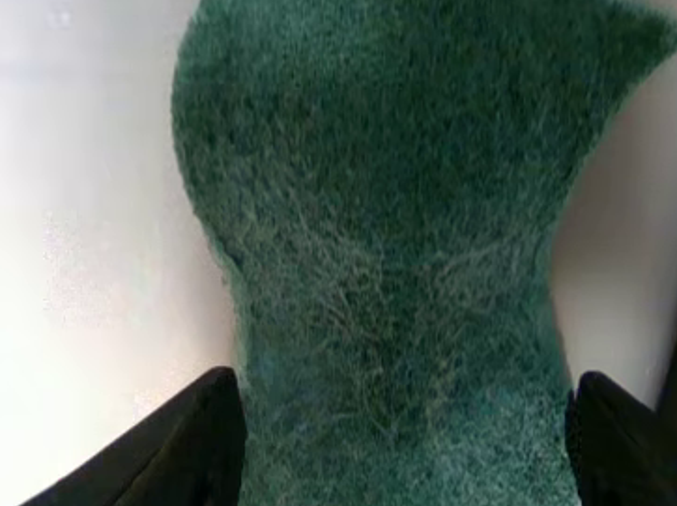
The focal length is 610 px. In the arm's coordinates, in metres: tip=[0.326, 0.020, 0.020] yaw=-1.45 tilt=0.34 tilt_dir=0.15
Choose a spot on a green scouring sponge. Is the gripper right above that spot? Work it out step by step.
Green scouring sponge: pixel (403, 187)
Spot straight below the gripper: (401, 401)
Error right in the picture ≈ 0.000 m
Error up in the picture ≈ 0.034 m
Picture right, in the arm's axes = (cos(yaw), sin(yaw)) = (cos(-1.45), sin(-1.45)) = (0.121, -0.993)
Picture up, in the arm's axes = (-sin(yaw), cos(yaw)) = (0.993, 0.121)
Move = error right × picture right + error up × picture up = 0.000 × (0.121, -0.993) + 0.034 × (0.993, 0.121) = (0.034, 0.004) m
New position = tip + move = (0.326, 0.020) + (0.034, 0.004) = (0.360, 0.024) m
Length of the move = √(0.034² + 0.004²) = 0.034 m
Lined up (within 0.02 m)? 0.034 ≥ 0.02, so no
